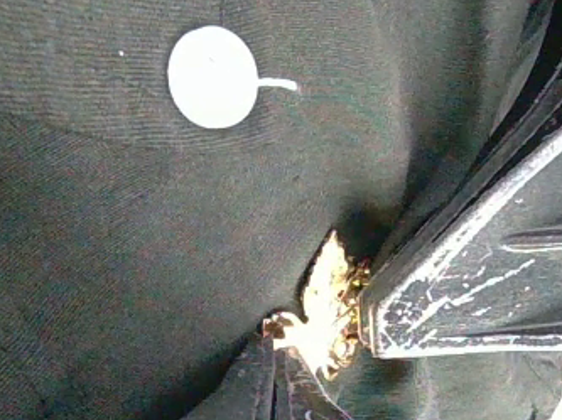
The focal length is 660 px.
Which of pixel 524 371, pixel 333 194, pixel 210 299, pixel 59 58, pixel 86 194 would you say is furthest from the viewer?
pixel 524 371

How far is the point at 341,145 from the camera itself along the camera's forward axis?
0.436ft

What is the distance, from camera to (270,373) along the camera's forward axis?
0.115 m

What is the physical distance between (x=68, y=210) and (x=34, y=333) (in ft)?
0.057

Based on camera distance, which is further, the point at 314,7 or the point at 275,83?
the point at 314,7

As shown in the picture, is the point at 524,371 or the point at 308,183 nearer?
the point at 308,183

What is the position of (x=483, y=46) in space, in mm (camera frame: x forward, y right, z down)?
(146, 44, -36)

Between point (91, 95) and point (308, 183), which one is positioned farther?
point (308, 183)

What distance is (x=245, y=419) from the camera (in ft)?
0.298

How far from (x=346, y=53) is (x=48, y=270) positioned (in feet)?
0.207

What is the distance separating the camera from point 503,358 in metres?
0.220

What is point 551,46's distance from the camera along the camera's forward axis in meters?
0.173

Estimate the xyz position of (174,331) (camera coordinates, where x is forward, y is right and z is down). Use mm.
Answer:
(112, -18, 21)

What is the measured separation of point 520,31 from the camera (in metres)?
0.154

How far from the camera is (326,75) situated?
0.382 feet

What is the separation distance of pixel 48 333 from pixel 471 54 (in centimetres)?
10.6

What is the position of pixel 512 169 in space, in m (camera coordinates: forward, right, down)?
(0.138, 0.049, -0.008)

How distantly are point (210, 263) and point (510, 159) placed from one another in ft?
0.230

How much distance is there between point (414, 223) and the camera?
15.9 centimetres

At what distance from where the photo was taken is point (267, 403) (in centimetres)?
10.0

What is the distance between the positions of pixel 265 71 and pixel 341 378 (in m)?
0.109

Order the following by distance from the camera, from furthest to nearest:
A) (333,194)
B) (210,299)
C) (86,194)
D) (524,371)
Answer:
(524,371)
(333,194)
(210,299)
(86,194)

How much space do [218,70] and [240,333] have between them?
6.3cm
